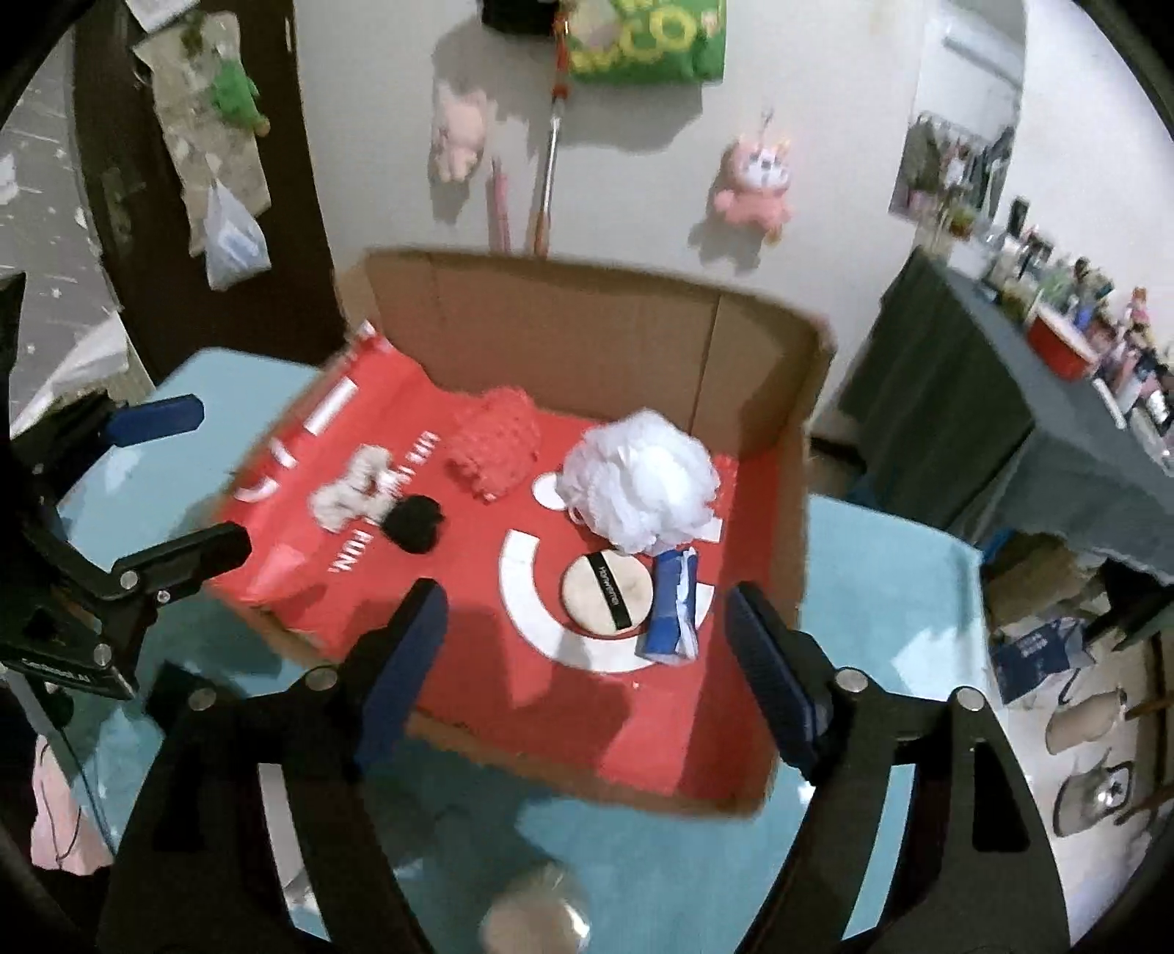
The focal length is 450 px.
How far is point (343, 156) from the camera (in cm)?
105.1
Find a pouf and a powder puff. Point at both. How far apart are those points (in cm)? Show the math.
Pouf: pixel (638, 481), depth: about 25.5 cm
Powder puff: pixel (605, 595), depth: about 25.5 cm
Offset across the image: about 6.8 cm
Depth offset = 25.5 - 25.5 = 0.0 cm
Distance = sqrt(offset across the image^2 + depth offset^2) = sqrt(6.8^2 + 0.0^2) = 6.8 cm
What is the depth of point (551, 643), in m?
0.246
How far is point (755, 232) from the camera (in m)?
0.935
